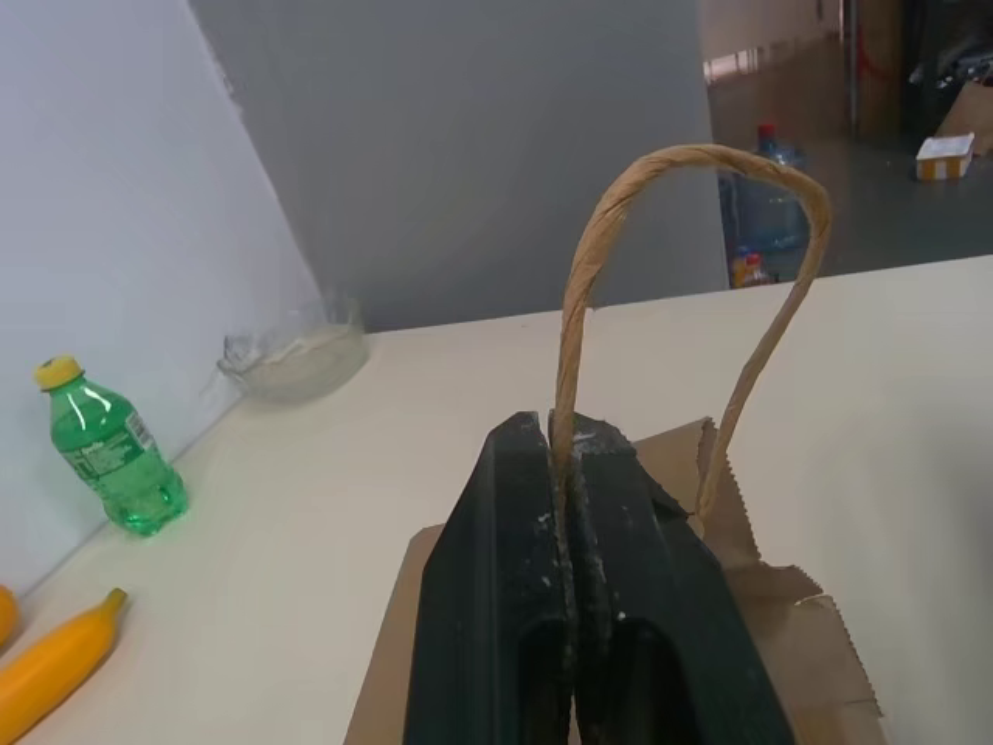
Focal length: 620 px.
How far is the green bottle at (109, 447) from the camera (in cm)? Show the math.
Physical size ≈ 16.3 cm
Edge pixels: (46, 363), (167, 523)
Size in the image = √((167 - 46)² + (523 - 363)²) = 201 px
Distance from the camera = focal length × physical size / size in the image = 620 × 16.3 / 201 = 50.3 cm
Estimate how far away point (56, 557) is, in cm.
52.6
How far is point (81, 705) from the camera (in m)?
0.37
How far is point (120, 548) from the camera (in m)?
0.52
